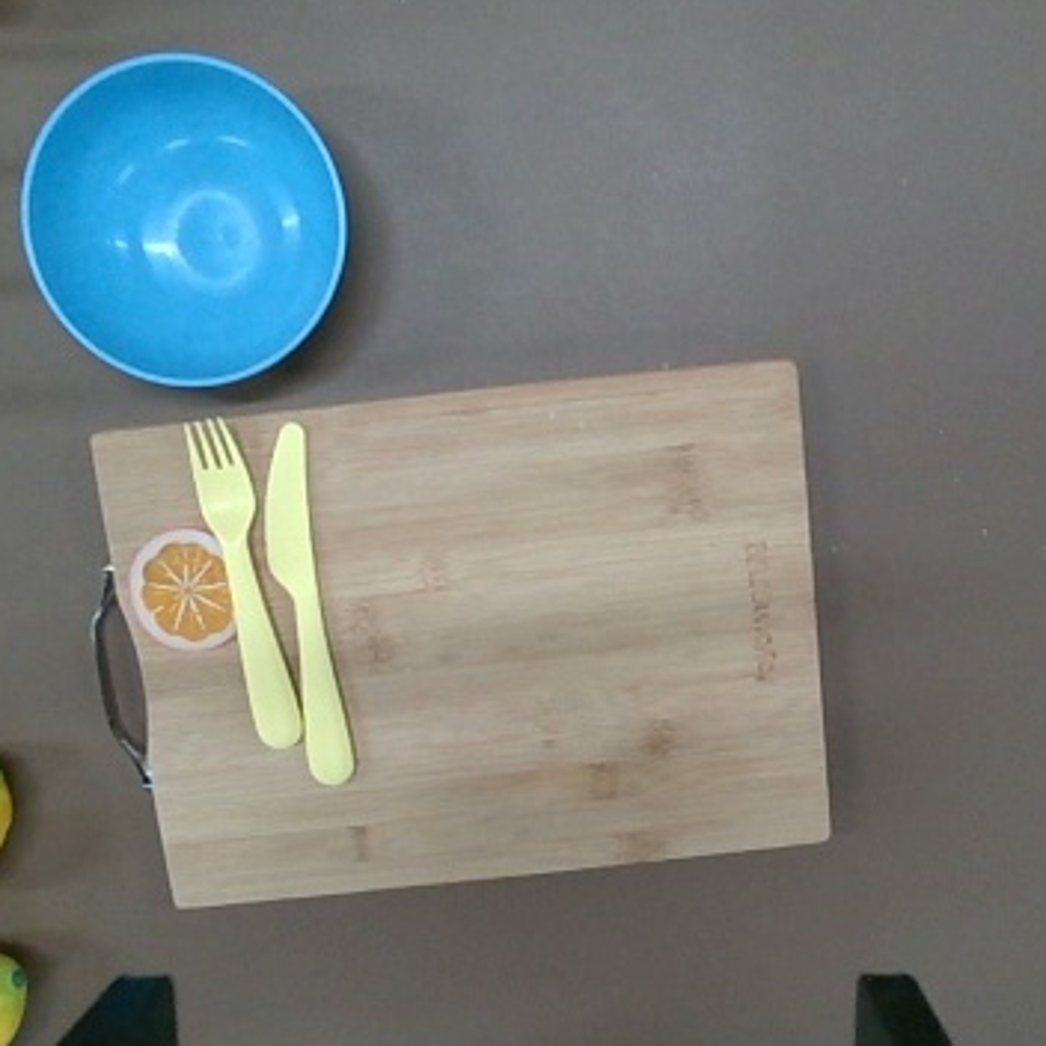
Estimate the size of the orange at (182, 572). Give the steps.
Real span: about 5.6 cm
Edges: (182, 530), (182, 649)
Span in the image = 649 - 530 = 119 px
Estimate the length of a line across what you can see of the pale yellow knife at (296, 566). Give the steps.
Real span: about 16.7 cm
Edges: (277, 436), (330, 783)
Span in the image = sqrt((330 - 277)^2 + (783 - 436)^2) = 351 px
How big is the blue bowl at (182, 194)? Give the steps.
Real span: about 13.4 cm
Edges: (64, 101), (302, 339)
Span in the image = sqrt((302 - 64)^2 + (339 - 101)^2) = 337 px
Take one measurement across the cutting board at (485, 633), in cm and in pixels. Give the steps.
Real span: about 32.2 cm
Edges: (141, 668), (812, 601)
Span in the image = sqrt((812 - 141)^2 + (668 - 601)^2) = 674 px
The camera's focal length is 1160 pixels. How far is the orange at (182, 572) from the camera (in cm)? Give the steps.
Distance from the camera = focal length * real span / span in the image = 1160 * 5.6 / 119 = 54.6 cm
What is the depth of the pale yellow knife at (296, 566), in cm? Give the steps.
Distance from the camera = focal length * real span / span in the image = 1160 * 16.7 / 351 = 55.2 cm
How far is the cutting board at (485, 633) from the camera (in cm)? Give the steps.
Distance from the camera = focal length * real span / span in the image = 1160 * 32.2 / 674 = 55.4 cm
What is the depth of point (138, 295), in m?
0.51
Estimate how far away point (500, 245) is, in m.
0.54
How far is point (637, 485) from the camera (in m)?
0.54
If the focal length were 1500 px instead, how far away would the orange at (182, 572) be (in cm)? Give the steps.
Distance from the camera = focal length * real span / span in the image = 1500 * 5.6 / 119 = 70.6 cm
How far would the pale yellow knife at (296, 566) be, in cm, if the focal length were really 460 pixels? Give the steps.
Distance from the camera = focal length * real span / span in the image = 460 * 16.7 / 351 = 21.9 cm
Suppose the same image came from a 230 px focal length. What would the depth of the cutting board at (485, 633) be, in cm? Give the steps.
Distance from the camera = focal length * real span / span in the image = 230 * 32.2 / 674 = 11.0 cm
